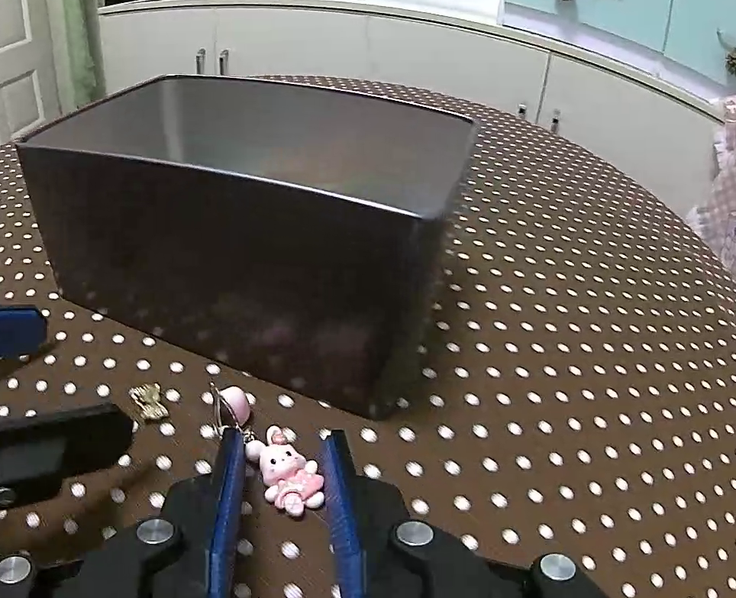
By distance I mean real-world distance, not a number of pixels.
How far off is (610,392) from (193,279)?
0.495ft

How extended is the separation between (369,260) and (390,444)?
0.057 m

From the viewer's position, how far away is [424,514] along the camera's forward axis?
0.379ft

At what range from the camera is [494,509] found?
0.119m

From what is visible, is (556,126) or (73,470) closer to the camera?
(73,470)

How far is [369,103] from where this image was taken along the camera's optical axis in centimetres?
17.1

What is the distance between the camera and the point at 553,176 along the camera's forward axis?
12.48 inches

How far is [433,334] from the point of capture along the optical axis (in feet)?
0.559

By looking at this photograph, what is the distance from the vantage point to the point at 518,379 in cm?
15.8

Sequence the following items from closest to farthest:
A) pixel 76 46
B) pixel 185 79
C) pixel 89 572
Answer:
pixel 89 572
pixel 185 79
pixel 76 46

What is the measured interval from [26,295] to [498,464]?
187mm

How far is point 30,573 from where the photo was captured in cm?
5.1

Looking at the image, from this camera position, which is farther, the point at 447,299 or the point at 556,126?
the point at 556,126

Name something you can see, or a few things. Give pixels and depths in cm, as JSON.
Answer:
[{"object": "black box", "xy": [253, 243], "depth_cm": 11.2}, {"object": "pink bunny keychain", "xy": [292, 480], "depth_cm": 11.3}]

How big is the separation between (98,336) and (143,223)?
5.4 cm

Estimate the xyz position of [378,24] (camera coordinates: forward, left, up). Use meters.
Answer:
(0.849, -0.044, 0.559)

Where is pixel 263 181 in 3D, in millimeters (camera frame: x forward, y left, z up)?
(101, 23, 26)

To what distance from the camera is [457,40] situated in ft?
2.703
